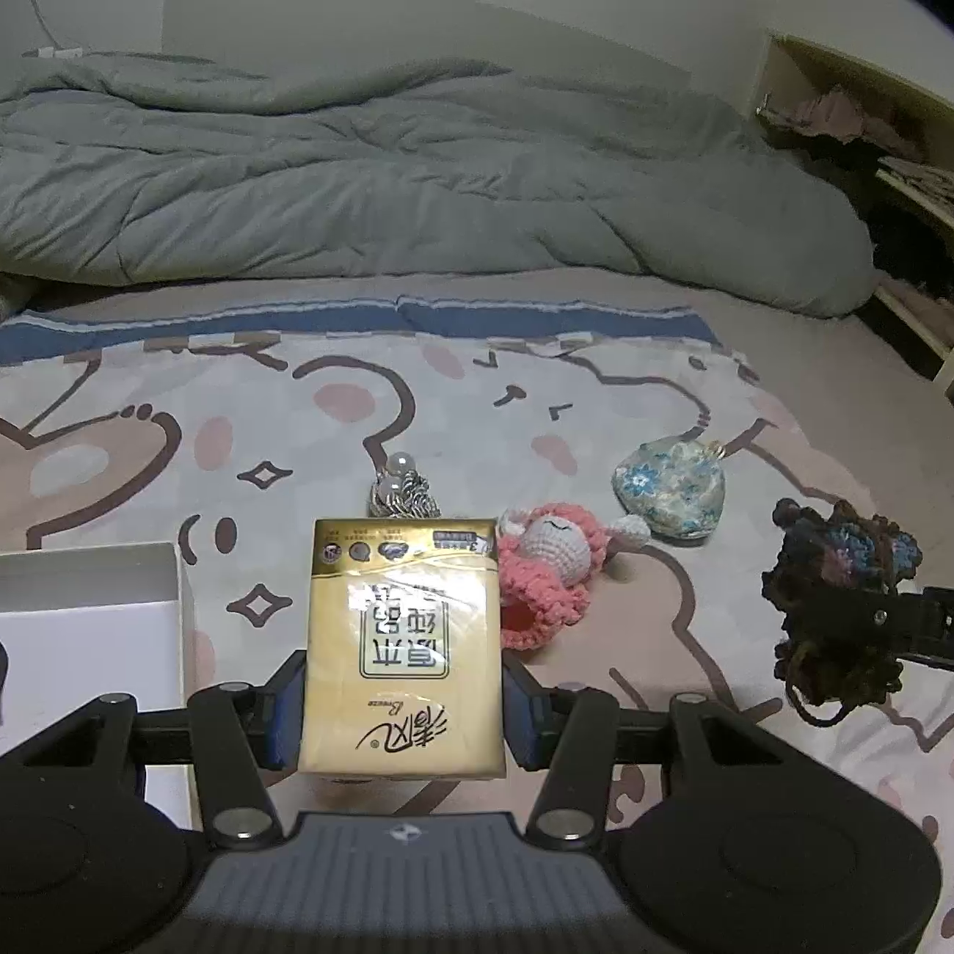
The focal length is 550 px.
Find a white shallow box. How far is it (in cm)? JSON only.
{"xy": [84, 624], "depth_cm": 27.8}
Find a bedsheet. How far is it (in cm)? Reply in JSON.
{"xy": [219, 445], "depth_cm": 37.2}
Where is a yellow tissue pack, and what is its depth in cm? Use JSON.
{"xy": [403, 690], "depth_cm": 13.4}
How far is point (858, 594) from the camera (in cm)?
14.7
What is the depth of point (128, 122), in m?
0.512
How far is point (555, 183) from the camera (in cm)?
61.2
